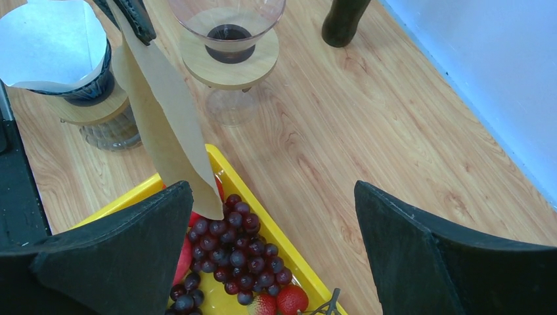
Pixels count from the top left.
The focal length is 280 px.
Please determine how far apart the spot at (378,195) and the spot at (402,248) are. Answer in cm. 2.9cm.
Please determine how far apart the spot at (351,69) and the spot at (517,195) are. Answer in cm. 36.2cm.
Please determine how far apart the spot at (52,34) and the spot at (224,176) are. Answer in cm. 23.6cm.
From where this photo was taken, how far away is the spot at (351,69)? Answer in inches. 20.9in.
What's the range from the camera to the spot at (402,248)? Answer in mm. 94mm.
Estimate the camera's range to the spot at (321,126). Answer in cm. 48.1cm.
